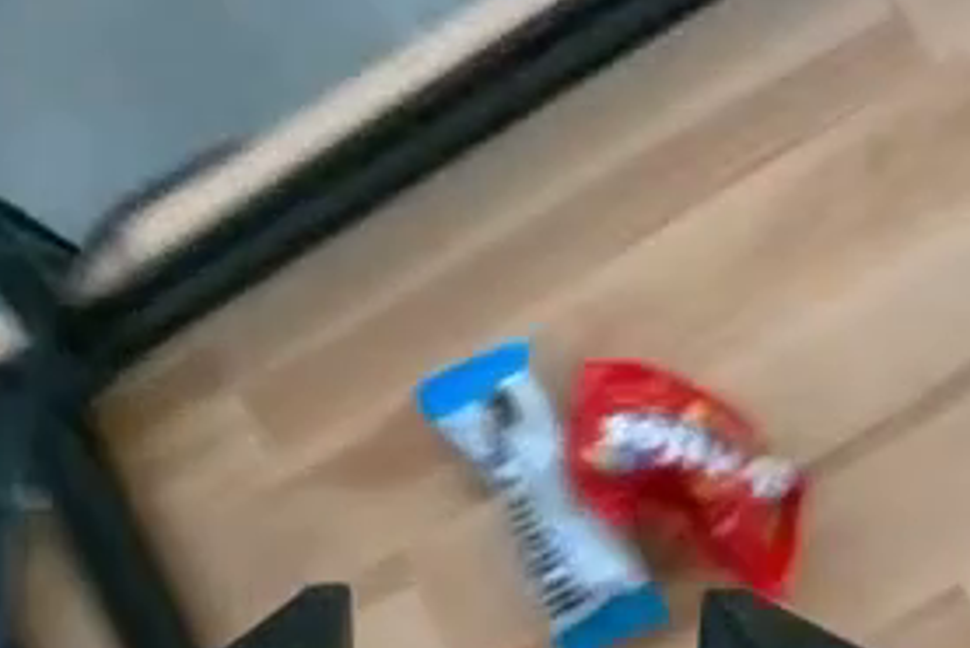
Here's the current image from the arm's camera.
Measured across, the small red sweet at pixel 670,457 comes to 3.6 cm.
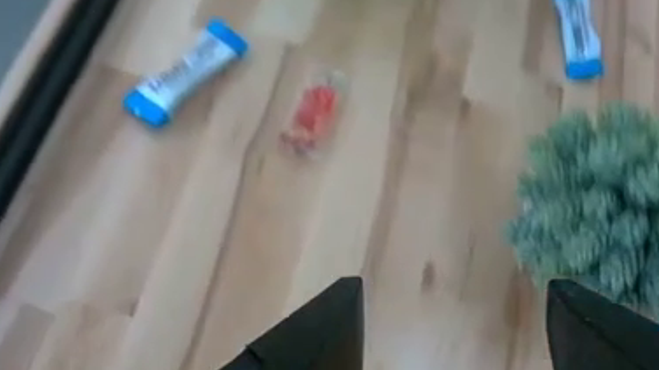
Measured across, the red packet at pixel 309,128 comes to 3.3 cm.
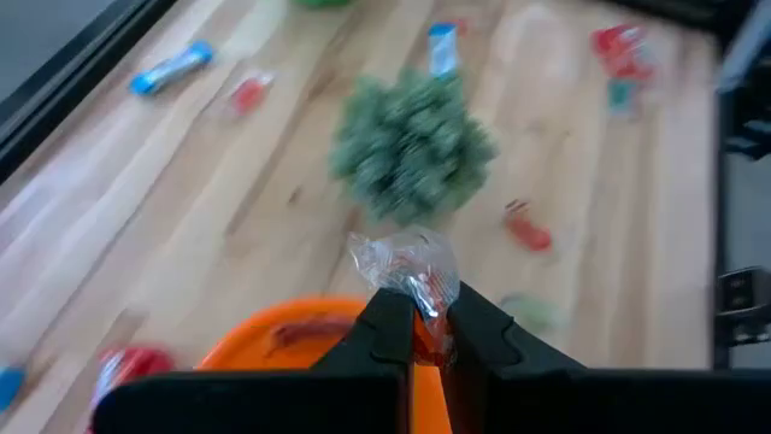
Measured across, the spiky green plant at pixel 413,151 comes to 13.5 cm.
